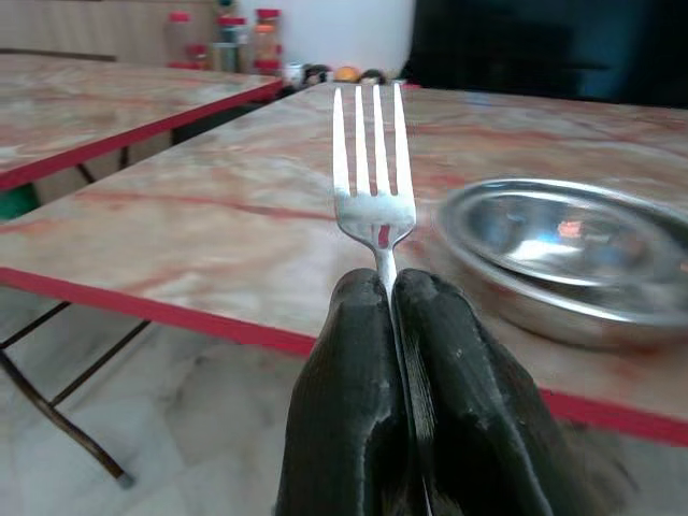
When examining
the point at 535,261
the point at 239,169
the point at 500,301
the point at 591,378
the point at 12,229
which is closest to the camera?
the point at 591,378

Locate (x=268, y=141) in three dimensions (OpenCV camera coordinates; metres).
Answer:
(-0.100, -0.148, 0.572)

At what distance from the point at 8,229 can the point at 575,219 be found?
42.8cm

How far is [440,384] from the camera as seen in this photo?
0.205 ft

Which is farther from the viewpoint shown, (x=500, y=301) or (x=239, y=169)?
(x=239, y=169)

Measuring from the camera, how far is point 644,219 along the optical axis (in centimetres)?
27.7

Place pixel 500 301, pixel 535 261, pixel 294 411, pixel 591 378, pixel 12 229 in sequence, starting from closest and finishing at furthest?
pixel 294 411 → pixel 591 378 → pixel 500 301 → pixel 535 261 → pixel 12 229

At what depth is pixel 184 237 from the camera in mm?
333

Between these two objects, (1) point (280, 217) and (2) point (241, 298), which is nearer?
(2) point (241, 298)

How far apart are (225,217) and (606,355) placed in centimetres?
28.4

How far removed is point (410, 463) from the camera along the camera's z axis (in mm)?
64

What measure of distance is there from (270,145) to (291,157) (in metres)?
0.062

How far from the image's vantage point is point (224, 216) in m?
0.365

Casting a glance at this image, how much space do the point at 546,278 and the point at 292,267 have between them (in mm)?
156

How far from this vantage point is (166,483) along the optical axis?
0.882m

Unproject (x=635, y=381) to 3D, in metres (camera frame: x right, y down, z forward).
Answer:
(0.138, 0.060, 0.206)

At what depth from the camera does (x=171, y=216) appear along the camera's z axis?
0.364m

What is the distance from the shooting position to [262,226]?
1.144ft

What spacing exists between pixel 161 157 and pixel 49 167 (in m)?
0.134

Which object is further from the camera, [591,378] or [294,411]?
[591,378]

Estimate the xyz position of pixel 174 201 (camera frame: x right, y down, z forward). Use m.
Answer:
(-0.152, -0.047, 0.390)

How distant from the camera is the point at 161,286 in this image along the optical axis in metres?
0.279

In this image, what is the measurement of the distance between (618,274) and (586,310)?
59mm
